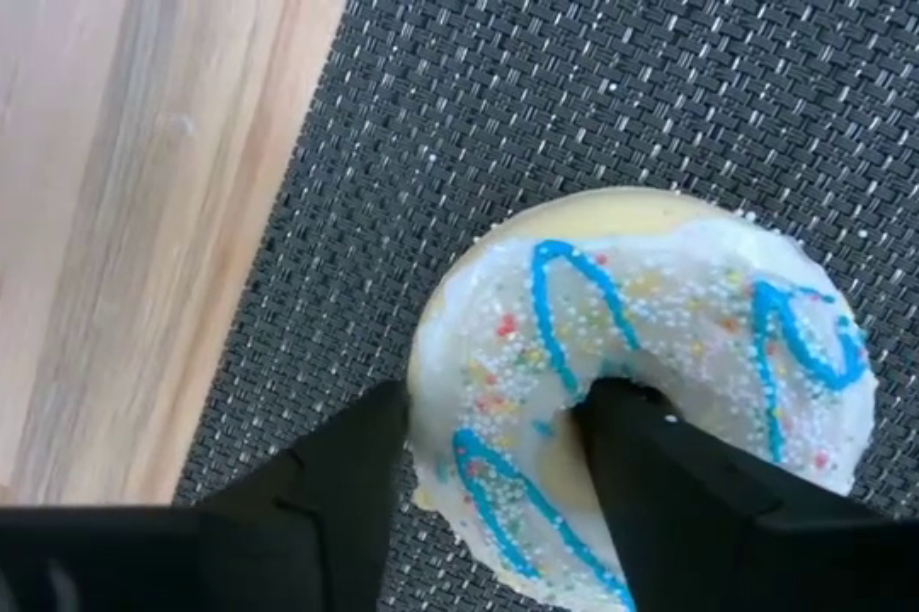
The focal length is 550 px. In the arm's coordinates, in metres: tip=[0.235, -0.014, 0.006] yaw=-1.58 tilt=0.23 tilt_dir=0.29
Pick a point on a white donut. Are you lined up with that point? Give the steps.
White donut: pixel (696, 323)
Where the gripper would land: (499, 408)
Offset right in the picture ≈ 0.031 m
Offset up in the picture ≈ 0.019 m
Picture right, in the arm's axes = (cos(yaw), sin(yaw)) = (cos(-1.58), sin(-1.58)) = (-0.009, -1.000)
Picture up, in the arm's axes = (-sin(yaw), cos(yaw)) = (1.000, -0.009)
Move = offset right × picture right + offset up × picture up = 0.031 × (-0.009, -1.000) + 0.019 × (1.000, -0.009) = (0.019, -0.031) m
New position = tip + move = (0.235, -0.014) + (0.019, -0.031) = (0.254, -0.045) m
Distance to move = √(0.019² + (-0.031)²) = 0.036 m
Lined up (within 0.02 m)? 0.036 ≥ 0.02, so no
